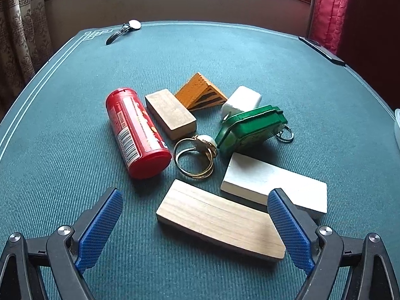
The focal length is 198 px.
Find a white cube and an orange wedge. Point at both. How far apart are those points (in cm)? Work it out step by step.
White cube: pixel (241, 103), depth ≈ 18.5 cm
Orange wedge: pixel (201, 93), depth ≈ 19.4 cm
Gap in the image plane ≈ 4.0 cm
Depth gap = 19.4 − 18.5 = 0.9 cm
Distance = √(gap in the image plane² + depth gap²) = √(4.0² + 0.9²) = 4.1 cm
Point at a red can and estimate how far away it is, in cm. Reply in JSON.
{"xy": [136, 135], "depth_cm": 14.1}
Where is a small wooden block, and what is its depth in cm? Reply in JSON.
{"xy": [171, 114], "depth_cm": 18.0}
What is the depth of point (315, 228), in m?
0.070
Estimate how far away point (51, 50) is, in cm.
56.8
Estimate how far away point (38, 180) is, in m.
0.133
